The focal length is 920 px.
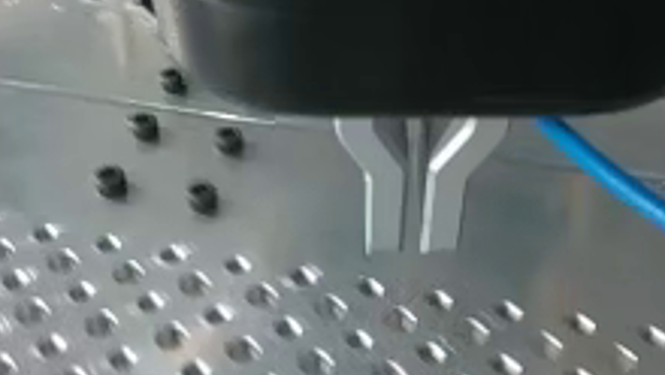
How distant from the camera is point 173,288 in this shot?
10.39 inches

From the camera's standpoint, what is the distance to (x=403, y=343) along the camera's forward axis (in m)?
0.251

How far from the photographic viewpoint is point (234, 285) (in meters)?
0.265

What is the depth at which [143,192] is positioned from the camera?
296 mm

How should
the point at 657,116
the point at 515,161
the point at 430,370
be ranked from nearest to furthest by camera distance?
1. the point at 430,370
2. the point at 515,161
3. the point at 657,116

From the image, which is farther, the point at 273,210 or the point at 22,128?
the point at 22,128

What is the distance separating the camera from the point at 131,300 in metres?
0.260

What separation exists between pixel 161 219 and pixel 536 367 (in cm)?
12.1

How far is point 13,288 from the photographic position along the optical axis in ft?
0.861

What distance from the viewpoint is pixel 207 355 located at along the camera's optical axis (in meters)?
0.246

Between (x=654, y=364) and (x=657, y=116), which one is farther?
(x=657, y=116)

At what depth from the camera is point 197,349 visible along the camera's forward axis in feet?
0.812

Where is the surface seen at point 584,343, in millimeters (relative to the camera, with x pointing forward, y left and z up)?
(253, -70, -43)

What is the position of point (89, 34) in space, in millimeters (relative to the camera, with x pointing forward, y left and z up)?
(367, 97, 61)

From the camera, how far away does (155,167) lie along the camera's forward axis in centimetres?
30.5

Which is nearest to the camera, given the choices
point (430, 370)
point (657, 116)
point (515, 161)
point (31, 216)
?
point (430, 370)

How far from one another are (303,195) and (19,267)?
0.291 feet

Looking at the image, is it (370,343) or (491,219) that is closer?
(370,343)

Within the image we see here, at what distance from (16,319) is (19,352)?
0.012 m

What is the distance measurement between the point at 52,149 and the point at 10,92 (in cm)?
4.0

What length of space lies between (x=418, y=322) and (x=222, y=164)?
91mm

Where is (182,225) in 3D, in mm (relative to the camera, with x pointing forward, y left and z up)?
(285, 46, -12)

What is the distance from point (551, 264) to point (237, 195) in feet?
0.332
